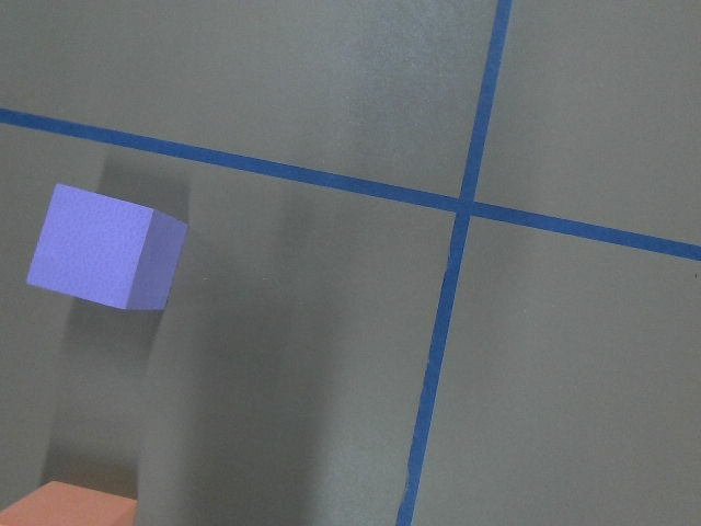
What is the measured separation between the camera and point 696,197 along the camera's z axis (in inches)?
13.64

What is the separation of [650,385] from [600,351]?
4.0 cm

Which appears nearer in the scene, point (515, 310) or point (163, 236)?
point (163, 236)

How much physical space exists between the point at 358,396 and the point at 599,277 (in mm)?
183

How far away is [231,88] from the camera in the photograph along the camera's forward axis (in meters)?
0.356

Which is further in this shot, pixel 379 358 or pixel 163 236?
pixel 379 358

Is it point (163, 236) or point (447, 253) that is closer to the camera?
point (163, 236)

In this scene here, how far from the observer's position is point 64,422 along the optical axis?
34.2cm

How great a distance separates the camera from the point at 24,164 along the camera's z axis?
354mm

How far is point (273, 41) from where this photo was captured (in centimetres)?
35.8

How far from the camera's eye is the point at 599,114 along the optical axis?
351 mm

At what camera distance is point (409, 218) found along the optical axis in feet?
1.144

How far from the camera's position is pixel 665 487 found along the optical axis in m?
0.334

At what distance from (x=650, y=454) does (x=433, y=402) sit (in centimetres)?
14.8

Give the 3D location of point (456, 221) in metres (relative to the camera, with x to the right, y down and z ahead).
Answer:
(0.073, -0.027, 0.348)

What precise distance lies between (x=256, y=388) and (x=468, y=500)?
0.159 meters

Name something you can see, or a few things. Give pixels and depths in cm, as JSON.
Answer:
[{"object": "orange block", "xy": [65, 507], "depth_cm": 30.9}, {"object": "purple block", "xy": [104, 262], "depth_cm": 28.9}]

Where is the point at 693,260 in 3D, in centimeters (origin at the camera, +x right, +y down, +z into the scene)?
(23.4, -0.1, 34.4)
